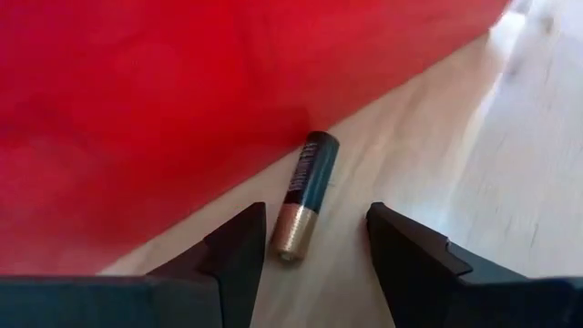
Query: In the actual world, the red bin at (164, 100) is how far from the battery at (303, 196)?
Result: ~2.2 in
Query: In the actual world, the spot at pixel (88, 22) is how far from the spot at pixel (417, 73)?
Result: ~5.1 in
Query: In the actual world, the spot at pixel (446, 25) is how far from the spot at pixel (415, 92)?
Result: ~1.1 in
Query: In the actual world, the spot at pixel (348, 25) is how far from the spot at pixel (92, 138)?
Result: ~2.7 in
Query: What's the distance to the battery at (303, 196) from the camera position?
Result: ~4.0 in
Query: Is the red bin at (164, 100) more distant from the camera than 1.4 in?
Result: yes
Query: Find the distance between the spot at pixel (348, 25) and the camera.
Result: ~3.2 in
